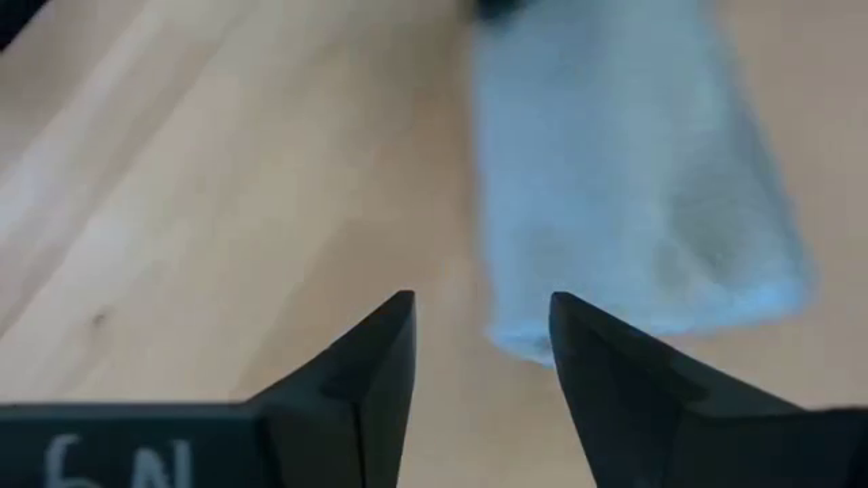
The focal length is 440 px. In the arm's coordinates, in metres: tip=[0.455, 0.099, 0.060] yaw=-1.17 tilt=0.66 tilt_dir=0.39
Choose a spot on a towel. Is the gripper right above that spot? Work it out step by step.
Towel: pixel (638, 218)
Where the gripper would land: (456, 341)
Offset right in the image ≈ 0.076 m
Offset up in the image ≈ 0.049 m
Image right, in the arm's axes = (cos(yaw), sin(yaw)) = (cos(-1.17), sin(-1.17)) = (0.390, -0.921)
Image up, in the arm's axes = (-sin(yaw), cos(yaw)) = (0.921, 0.390)
Move = offset right × image right + offset up × image up = 0.076 × (0.390, -0.921) + 0.049 × (0.921, 0.390) = (0.075, -0.051) m
Target = tip + move = (0.455, 0.099) + (0.075, -0.051) = (0.530, 0.048) m
Distance to move = √(0.075² + (-0.051)²) = 0.091 m
Lined up (within 0.02 m)? 0.091 ≥ 0.02, so no
